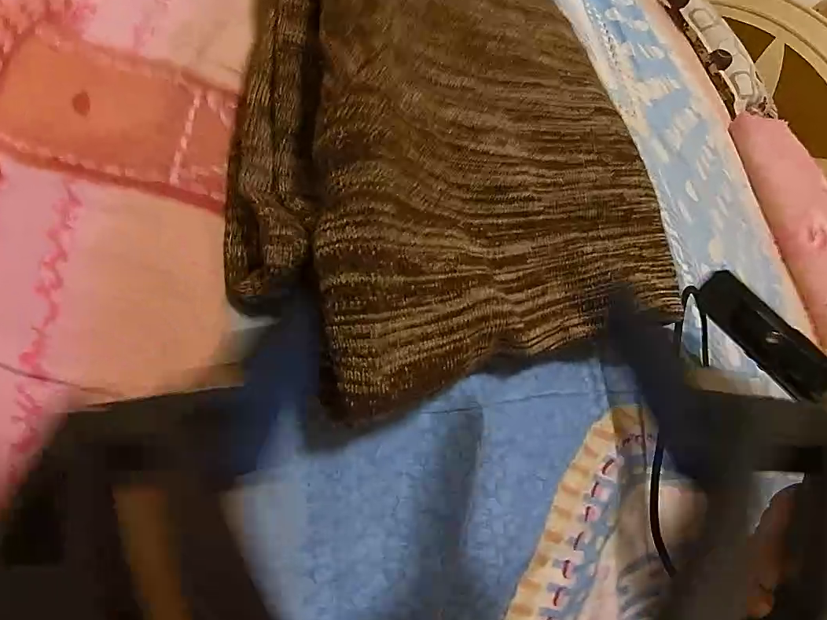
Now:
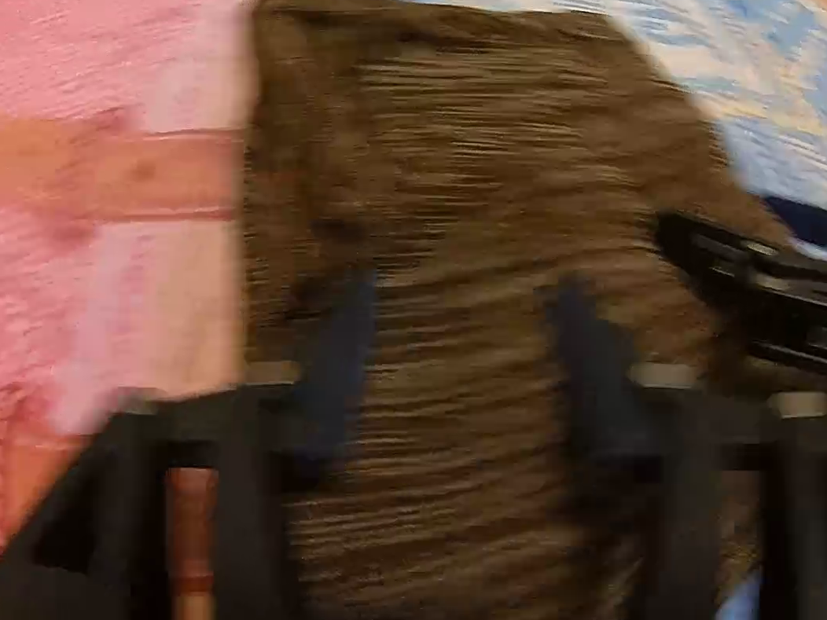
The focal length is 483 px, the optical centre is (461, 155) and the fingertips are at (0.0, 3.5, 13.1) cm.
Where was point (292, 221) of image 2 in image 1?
out of view
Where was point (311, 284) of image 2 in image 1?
[311, 48]
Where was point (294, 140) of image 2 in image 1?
out of view
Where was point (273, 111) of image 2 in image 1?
out of view
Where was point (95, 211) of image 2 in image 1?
out of view
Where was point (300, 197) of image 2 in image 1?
out of view
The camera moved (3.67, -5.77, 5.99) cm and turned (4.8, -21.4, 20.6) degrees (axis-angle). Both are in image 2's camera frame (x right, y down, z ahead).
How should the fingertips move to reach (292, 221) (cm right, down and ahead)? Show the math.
Match in image 1: out of view, so can't triangulate
Depth ≈ 12.7 cm
Right of the camera ≈ -4.7 cm
Down from the camera ≈ 1.8 cm
Offset = (right, down, depth) - fingertips = (-4.7, 1.8, 12.7) - (0.0, 3.5, 13.1) = (-4.7, -1.7, -0.4) cm
Would the fingertips close on that exact spot? maybe
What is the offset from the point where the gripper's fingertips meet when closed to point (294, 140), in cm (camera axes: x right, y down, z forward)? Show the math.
Match in image 1: out of view, so can't triangulate
Depth ≈ 14.3 cm
Right of the camera ≈ -5.2 cm
Down from the camera ≈ -0.5 cm
Offset = (right, down, depth) - fingertips = (-5.2, -0.5, 14.3) - (0.0, 3.5, 13.1) = (-5.2, -4.0, 1.2) cm
Would the fingertips close on that exact spot? no
